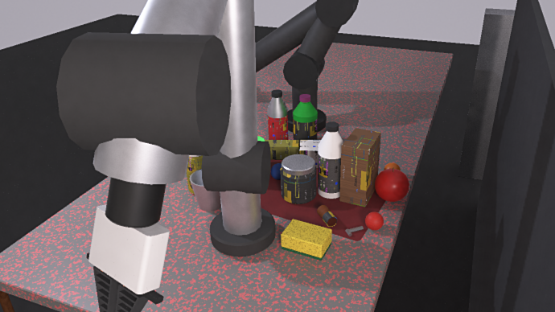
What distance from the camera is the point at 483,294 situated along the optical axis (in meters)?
1.35

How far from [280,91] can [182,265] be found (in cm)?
56.4

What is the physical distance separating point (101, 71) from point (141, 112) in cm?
4.6

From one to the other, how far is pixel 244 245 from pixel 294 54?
64.5 cm

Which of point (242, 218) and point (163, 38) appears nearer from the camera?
point (163, 38)

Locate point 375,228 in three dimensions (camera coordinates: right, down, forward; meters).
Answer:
(0.209, 0.156, 1.006)

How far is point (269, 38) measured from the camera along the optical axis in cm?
142.9

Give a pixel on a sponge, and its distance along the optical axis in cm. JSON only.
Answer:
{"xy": [306, 239], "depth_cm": 94.8}

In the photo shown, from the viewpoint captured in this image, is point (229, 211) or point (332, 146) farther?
point (332, 146)

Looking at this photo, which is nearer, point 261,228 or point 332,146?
point 261,228

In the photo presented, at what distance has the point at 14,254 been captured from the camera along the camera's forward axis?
3.298 ft

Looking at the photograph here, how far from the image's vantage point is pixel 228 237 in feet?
3.18

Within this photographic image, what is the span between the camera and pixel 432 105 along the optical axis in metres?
1.61

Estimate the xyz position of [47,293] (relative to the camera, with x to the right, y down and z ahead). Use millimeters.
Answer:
(-423, 253, 903)

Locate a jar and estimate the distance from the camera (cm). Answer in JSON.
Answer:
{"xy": [298, 178], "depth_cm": 108.0}

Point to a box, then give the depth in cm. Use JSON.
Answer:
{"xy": [359, 166], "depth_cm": 105.5}

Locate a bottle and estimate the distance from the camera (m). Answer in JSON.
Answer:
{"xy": [277, 117], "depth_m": 1.311}

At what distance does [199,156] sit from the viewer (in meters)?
1.12

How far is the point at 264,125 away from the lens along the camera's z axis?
151.3 cm

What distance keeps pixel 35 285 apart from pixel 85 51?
0.70 m

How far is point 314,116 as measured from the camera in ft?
4.24
